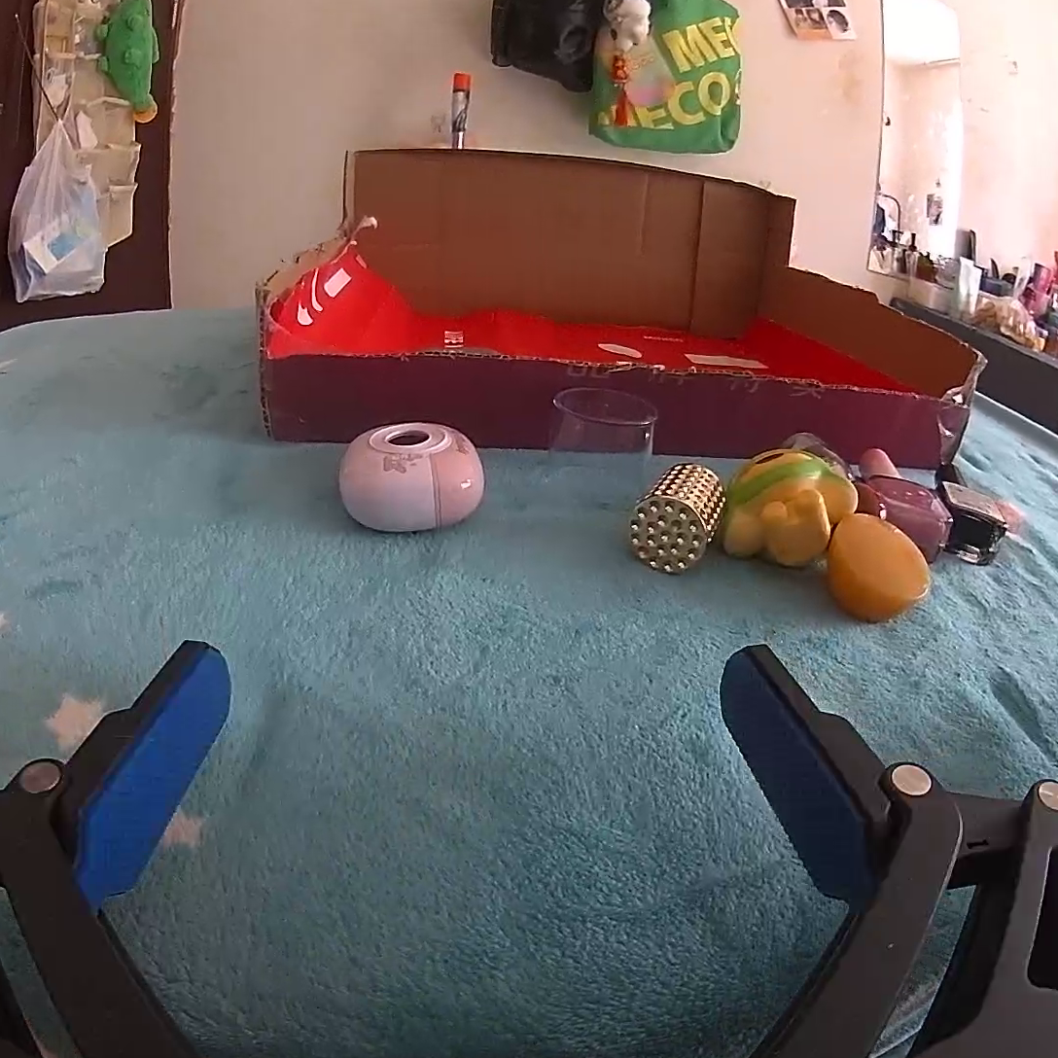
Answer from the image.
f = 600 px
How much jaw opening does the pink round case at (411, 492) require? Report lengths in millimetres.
It's about 45 mm across.
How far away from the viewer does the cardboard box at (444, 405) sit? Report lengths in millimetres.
Depth: 232 mm.
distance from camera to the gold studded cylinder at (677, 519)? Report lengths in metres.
Roughly 0.17 m from the viewpoint.
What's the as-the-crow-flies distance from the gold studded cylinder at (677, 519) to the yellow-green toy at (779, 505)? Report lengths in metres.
Somewhere around 0.03 m.
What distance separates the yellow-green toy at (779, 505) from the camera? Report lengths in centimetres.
Roughly 16 cm.
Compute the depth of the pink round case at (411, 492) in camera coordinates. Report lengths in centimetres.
17 cm or so.
